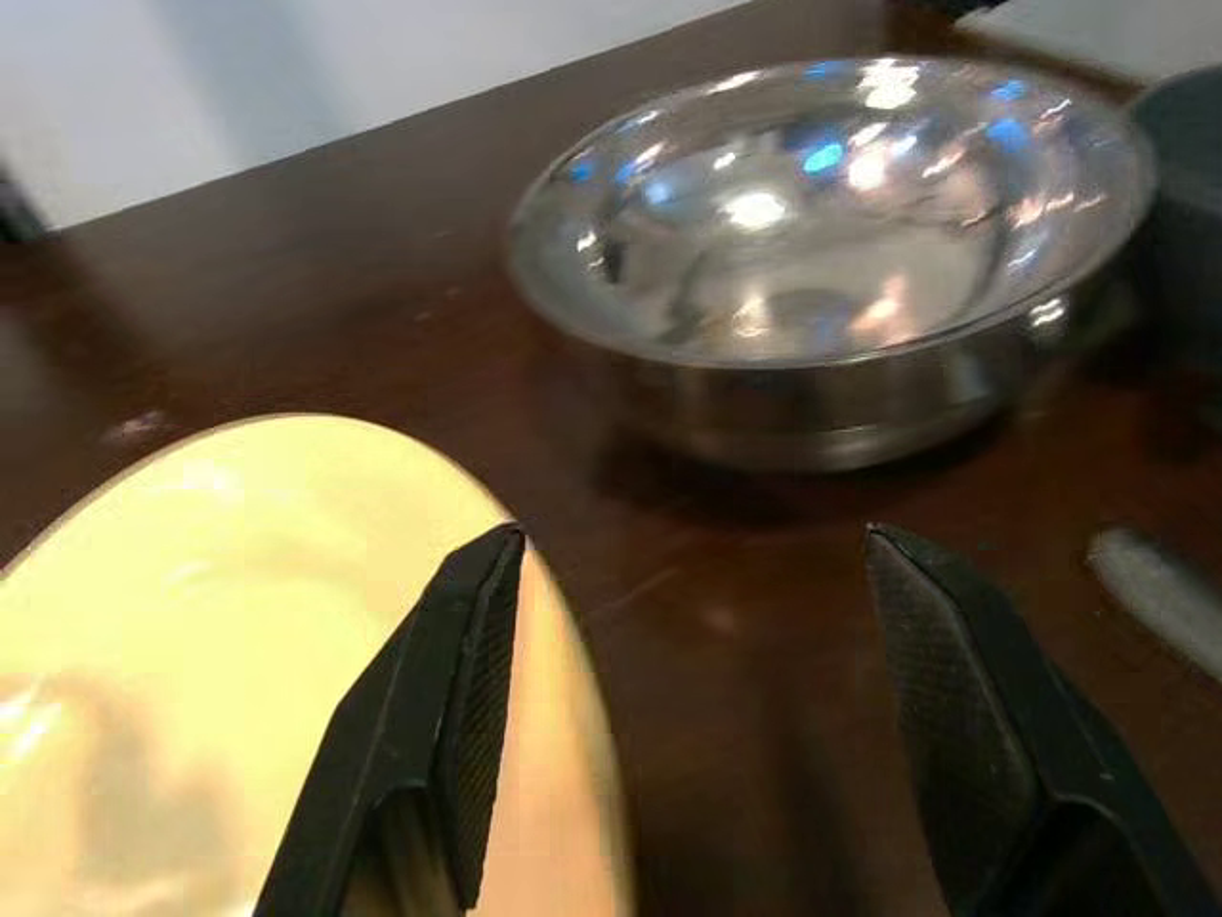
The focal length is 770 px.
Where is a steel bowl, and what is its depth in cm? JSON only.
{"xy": [841, 230], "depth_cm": 23.1}
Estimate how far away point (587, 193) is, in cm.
24.2
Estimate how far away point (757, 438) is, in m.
0.180
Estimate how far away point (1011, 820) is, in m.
0.068
